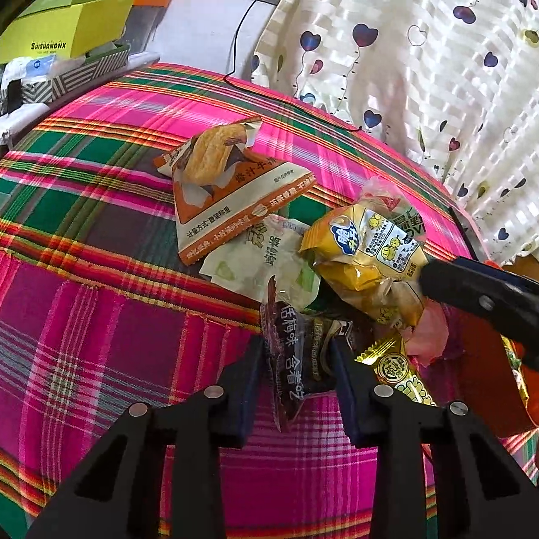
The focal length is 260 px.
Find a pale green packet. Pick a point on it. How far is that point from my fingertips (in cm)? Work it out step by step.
Where the fingertips would meet: at (294, 344), depth ≈ 13.1 cm
Pale green packet: at (242, 266), depth ≈ 13.1 cm
Ahead = object depth - fingertip depth = 13.1 - 13.1 = 0.0 cm
Right of the fingertips ≈ -2.7 cm
Down from the fingertips ≈ -4.1 cm
Straight-line distance = sqrt(ahead^2 + right^2 + down^2) = sqrt(0.0^2 + (-2.7)^2 + (-4.1)^2) = 4.9 cm
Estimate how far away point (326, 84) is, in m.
0.483
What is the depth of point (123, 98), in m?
0.200
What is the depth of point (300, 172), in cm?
13.6
